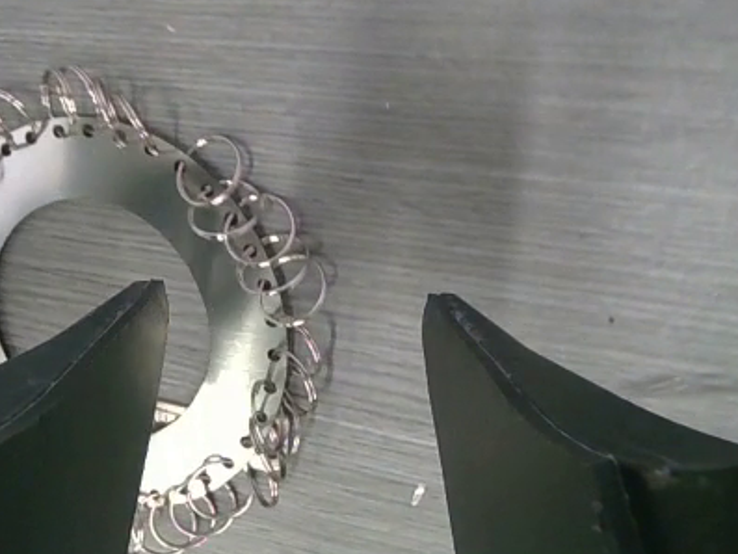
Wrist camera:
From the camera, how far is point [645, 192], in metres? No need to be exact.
0.20 m
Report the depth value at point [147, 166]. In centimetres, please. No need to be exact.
22 cm
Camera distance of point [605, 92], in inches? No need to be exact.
7 in
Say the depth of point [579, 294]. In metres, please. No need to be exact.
0.21 m
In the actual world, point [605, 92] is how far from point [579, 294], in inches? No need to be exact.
2 in
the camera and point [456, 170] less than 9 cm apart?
no
